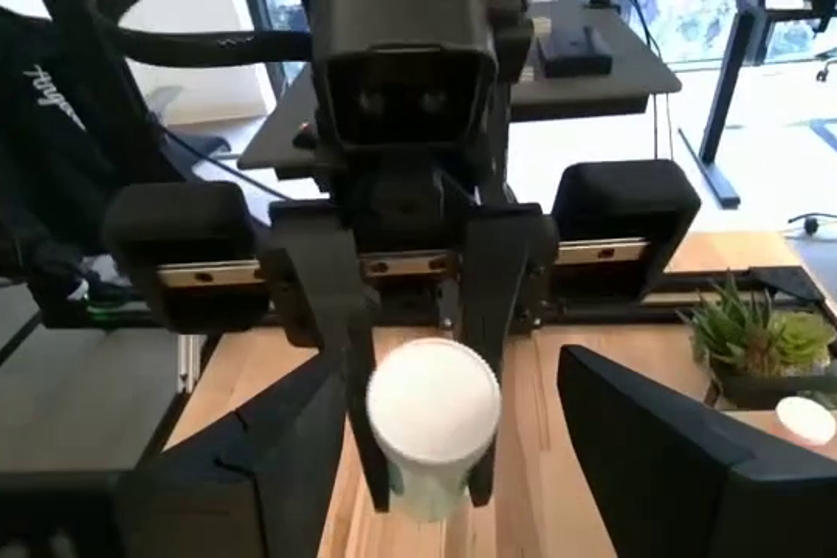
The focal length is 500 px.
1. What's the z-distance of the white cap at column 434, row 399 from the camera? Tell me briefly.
The white cap at column 434, row 399 has a depth from the camera of 9.3 cm.
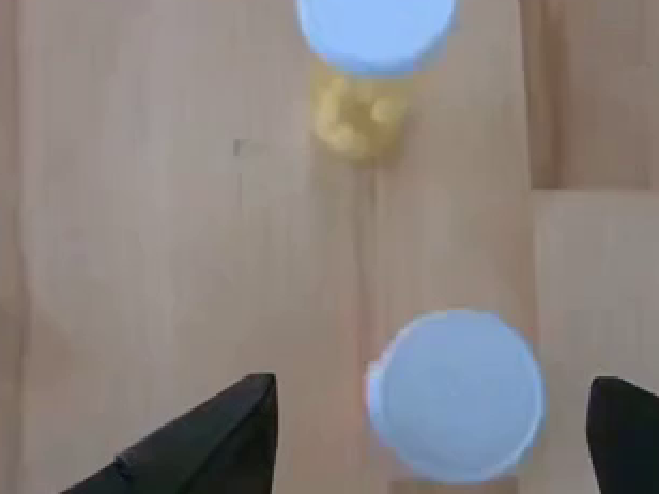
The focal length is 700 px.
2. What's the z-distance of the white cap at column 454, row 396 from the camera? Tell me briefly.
The white cap at column 454, row 396 has a depth from the camera of 10.5 cm.
